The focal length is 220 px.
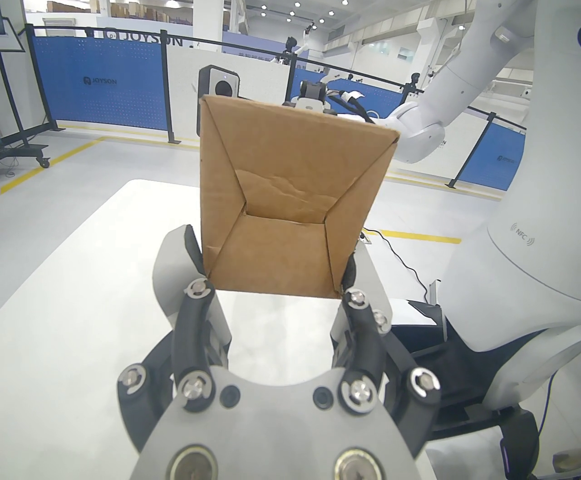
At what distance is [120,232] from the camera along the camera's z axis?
459mm

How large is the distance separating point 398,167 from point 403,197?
102.8 cm

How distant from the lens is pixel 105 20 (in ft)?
8.657

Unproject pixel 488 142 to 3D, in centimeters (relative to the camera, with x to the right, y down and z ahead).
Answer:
(326.8, -157.5, 312.9)

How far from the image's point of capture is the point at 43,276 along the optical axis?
336 mm

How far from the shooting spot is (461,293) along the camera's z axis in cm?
38.8

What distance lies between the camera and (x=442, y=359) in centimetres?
62.6

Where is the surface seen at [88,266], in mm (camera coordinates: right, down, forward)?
(-338, 40, 372)

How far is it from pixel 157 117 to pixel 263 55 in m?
1.500

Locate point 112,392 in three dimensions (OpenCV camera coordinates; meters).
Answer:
(-0.195, 0.175, 0.240)

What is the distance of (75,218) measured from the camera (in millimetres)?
1373

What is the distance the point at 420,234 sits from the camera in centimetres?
203.0

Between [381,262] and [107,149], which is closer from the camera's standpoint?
[381,262]

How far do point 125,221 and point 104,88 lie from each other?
3.137m

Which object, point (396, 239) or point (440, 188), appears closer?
point (396, 239)

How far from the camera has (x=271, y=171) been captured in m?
0.094

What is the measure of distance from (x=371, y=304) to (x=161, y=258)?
9.5 cm

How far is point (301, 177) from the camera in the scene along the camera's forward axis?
0.317 feet

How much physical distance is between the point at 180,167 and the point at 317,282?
256.4cm

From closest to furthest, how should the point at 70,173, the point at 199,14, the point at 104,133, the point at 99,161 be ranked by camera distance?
the point at 70,173, the point at 99,161, the point at 104,133, the point at 199,14

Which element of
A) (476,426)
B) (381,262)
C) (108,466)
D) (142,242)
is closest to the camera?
(108,466)

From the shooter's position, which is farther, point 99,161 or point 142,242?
point 99,161

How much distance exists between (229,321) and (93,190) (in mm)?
2004
